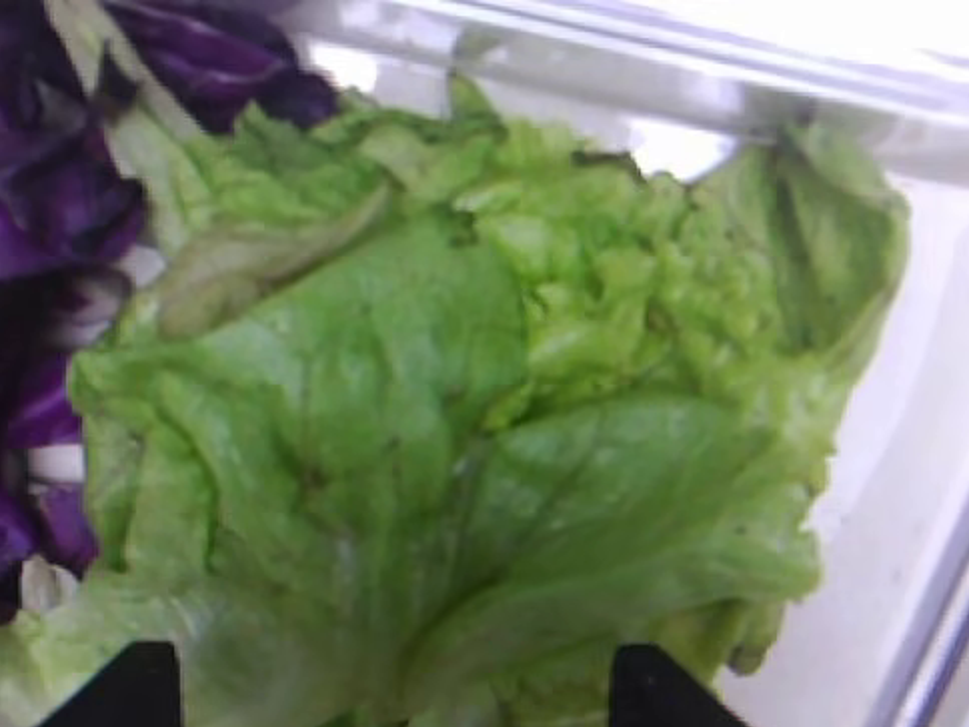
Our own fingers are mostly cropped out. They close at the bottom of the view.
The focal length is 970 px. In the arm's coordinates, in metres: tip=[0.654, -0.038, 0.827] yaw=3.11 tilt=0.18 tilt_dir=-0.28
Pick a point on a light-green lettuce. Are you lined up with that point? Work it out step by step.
Light-green lettuce: pixel (453, 461)
Where the gripper would land: (412, 667)
Offset right in the image ≈ 0.004 m
Offset up in the image ≈ 0.029 m
Image right, in the arm's axes = (cos(yaw), sin(yaw)) = (cos(3.11), sin(3.11)) = (-1.000, 0.032)
Image up, in the arm's axes = (-sin(yaw), cos(yaw)) = (-0.032, -1.000)
Move = offset right × image right + offset up × image up = 0.004 × (-1.000, 0.032) + 0.029 × (-0.032, -1.000) = (-0.005, -0.029) m
New position = tip + move = (0.654, -0.038) + (-0.005, -0.029) = (0.649, -0.067) m
Distance to move = √((-0.005)² + (-0.029)²) = 0.029 m
Lined up (within 0.02 m)? 0.029 ≥ 0.02, so no
